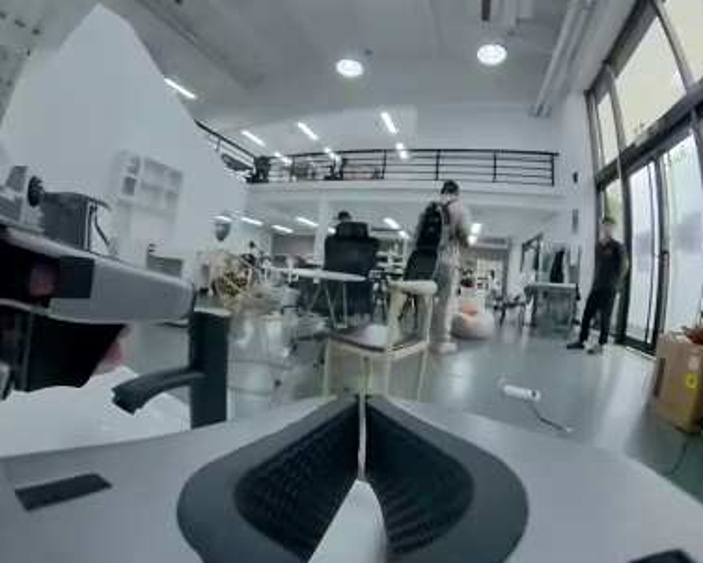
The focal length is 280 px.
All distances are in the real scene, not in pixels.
Operator: What's the as-the-crow-flies distance from the spot at pixel x=329, y=73 to the spot at pixel x=511, y=340? A rough figure will do.
Robot: About 6.6 m.
Operator: Is the spot at pixel x=329, y=73 set back farther from the camera than the spot at pixel x=129, y=97?
Robot: Yes.
Operator: Give me the direct distance from the spot at pixel x=590, y=345 to the spot at pixel x=616, y=200. A rough figure will do.
Robot: About 2.3 m.
Operator: Relative to the camera, is the spot at pixel x=457, y=353 farther off than the spot at pixel x=597, y=122?
Robot: No.
Operator: Guess how far the spot at pixel x=616, y=200 is from the lens. A rough figure will do.
Robot: About 3.1 m.
Operator: How far into the scene is the spot at pixel x=511, y=340, counting from the camera? A rough figure will do.
Robot: About 3.2 m.
Operator: From this vantage point, how far off is the spot at pixel x=590, y=345? A rough figure will do.
Robot: About 2.7 m.
